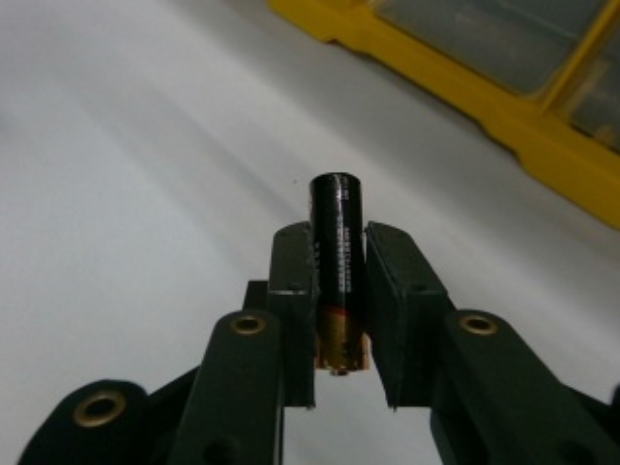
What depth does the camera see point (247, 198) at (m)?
0.198

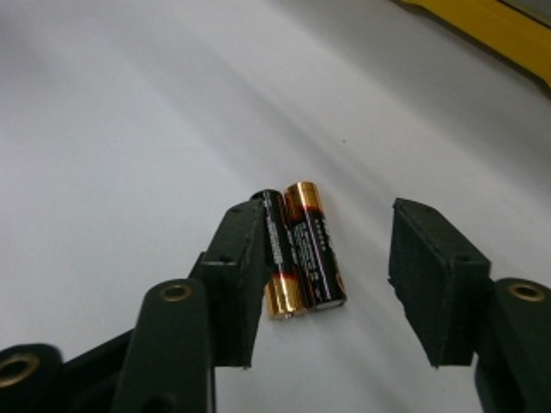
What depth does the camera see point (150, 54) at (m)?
0.210

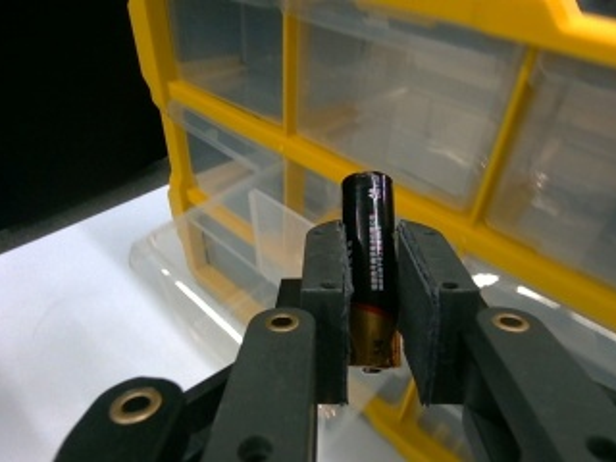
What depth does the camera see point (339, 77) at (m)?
0.211

